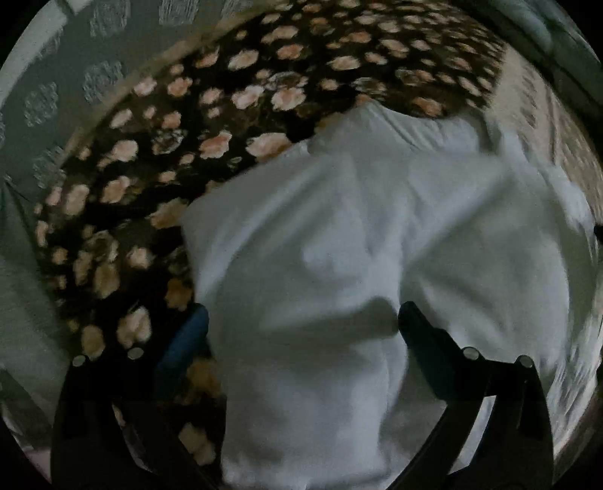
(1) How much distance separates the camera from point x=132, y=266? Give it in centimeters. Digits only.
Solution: 17.9
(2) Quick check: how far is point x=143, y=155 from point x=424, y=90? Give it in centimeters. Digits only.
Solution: 35.5
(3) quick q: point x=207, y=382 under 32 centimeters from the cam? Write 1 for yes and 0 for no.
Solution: 1
